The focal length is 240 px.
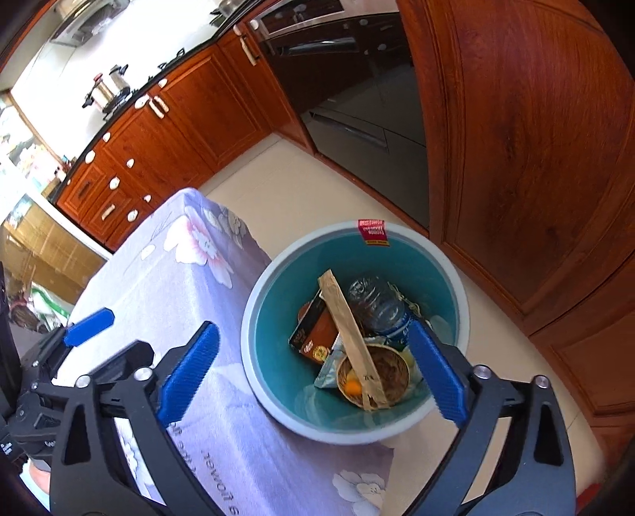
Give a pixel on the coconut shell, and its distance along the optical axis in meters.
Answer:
(391, 375), 0.296 meters

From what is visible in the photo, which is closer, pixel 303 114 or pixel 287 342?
pixel 287 342

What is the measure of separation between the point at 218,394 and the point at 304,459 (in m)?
0.115

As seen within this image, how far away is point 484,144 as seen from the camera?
0.252 m

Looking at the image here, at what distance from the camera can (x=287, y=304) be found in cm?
31.4

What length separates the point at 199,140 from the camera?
1104 mm

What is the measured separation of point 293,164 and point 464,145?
957mm

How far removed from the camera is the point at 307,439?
0.732 ft

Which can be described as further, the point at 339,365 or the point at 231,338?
the point at 339,365

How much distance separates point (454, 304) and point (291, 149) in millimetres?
1226

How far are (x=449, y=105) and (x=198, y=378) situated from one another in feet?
1.292

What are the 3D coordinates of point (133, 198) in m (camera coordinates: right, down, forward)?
(-1.020, -0.321, 1.073)

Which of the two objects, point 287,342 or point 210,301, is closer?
point 210,301

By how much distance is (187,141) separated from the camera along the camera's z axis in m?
1.072

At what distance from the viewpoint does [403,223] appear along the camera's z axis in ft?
2.463

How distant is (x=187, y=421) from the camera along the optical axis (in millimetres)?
169

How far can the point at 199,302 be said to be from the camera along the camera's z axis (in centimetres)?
24.2

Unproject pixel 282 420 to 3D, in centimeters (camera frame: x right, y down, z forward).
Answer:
(-3.0, 15.5, 19.0)
